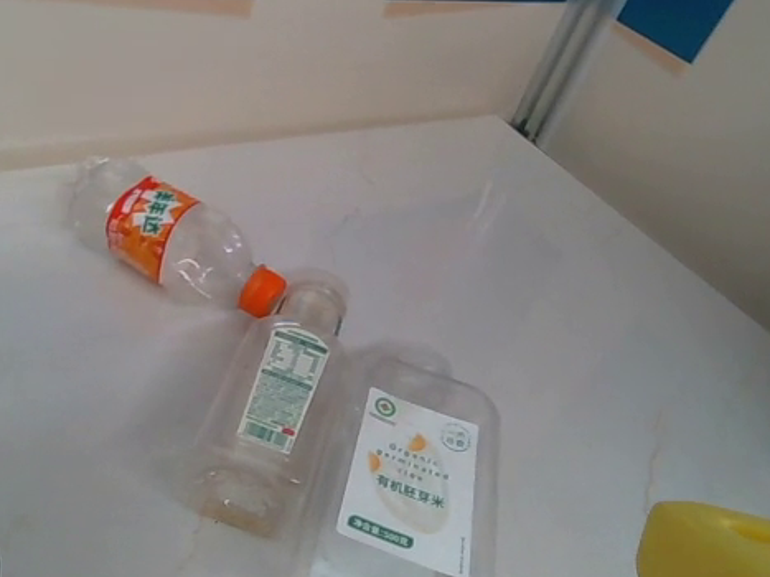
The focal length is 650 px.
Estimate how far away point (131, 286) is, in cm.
42.1
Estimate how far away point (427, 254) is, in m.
0.520
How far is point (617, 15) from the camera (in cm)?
67.6
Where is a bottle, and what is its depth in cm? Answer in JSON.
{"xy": [126, 213], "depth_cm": 39.4}
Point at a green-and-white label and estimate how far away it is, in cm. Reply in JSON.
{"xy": [294, 358], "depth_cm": 33.3}
